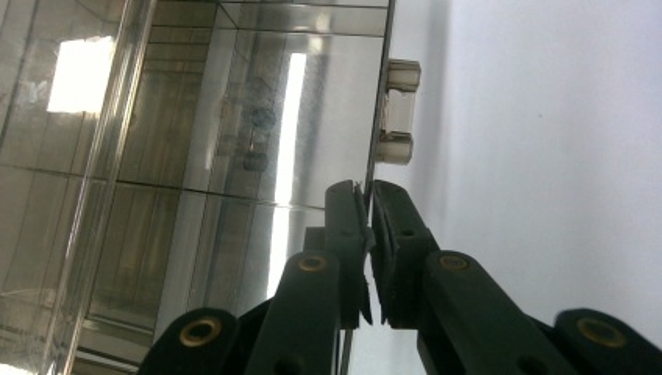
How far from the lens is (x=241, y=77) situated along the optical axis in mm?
210

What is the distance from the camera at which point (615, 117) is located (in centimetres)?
17.6

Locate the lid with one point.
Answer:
(375, 157)

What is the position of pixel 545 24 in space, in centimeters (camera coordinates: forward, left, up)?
(18.7, -11.9, 9.1)

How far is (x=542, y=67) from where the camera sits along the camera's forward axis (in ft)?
0.607

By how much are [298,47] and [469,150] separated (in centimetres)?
12.0

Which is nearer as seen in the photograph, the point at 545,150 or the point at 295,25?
the point at 545,150

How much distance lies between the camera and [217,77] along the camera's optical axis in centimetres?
21.0

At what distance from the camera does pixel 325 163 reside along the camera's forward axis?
200mm

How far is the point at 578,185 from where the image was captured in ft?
0.576

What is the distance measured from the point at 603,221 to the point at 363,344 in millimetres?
141

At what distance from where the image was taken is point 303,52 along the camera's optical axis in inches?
8.27

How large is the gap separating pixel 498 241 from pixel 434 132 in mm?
68

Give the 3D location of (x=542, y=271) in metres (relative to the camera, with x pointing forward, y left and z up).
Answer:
(0.174, -0.109, -0.043)

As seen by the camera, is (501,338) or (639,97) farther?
(639,97)

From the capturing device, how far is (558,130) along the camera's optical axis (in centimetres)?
18.0

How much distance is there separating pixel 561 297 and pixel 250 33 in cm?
23.1
